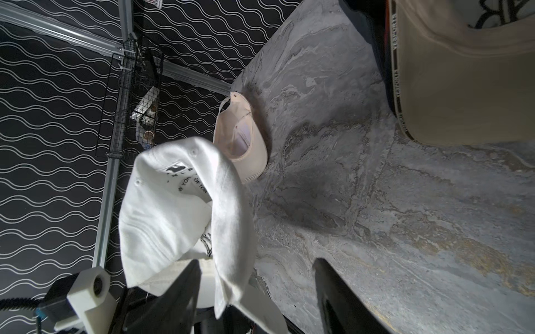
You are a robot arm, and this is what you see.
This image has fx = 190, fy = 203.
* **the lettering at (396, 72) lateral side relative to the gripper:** right
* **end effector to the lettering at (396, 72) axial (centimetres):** 11
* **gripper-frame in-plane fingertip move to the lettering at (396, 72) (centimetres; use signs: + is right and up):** [11, 8]
